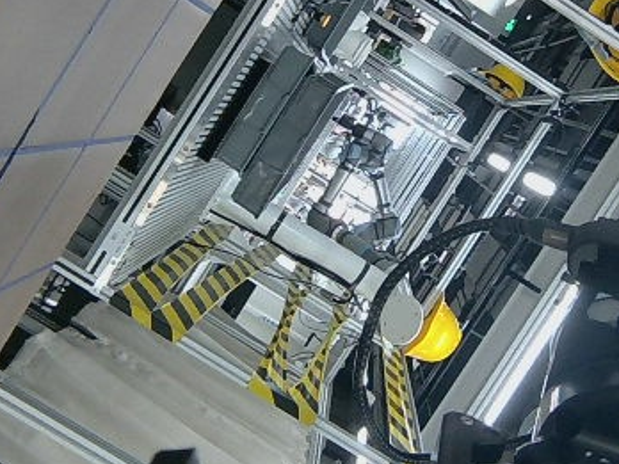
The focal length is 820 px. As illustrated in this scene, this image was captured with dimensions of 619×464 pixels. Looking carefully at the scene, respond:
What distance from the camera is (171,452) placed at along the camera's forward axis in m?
0.147

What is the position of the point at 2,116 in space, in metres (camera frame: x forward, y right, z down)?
(0.808, -0.290, -0.111)

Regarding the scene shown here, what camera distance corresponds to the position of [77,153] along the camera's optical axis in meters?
1.114

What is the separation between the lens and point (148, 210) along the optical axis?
2.008m

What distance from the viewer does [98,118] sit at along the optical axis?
1108mm

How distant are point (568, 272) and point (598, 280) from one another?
24 millimetres

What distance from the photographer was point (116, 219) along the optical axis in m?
1.969

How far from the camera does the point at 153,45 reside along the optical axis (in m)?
1.130

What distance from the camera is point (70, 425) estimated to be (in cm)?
145.1

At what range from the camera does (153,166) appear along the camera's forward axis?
1940 mm

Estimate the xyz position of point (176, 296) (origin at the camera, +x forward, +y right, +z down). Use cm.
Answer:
(249.4, -38.6, 18.5)

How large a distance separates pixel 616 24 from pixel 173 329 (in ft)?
4.318

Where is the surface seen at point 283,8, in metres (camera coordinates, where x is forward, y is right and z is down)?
(1.969, -0.063, -0.541)

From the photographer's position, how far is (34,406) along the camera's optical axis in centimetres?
144.5
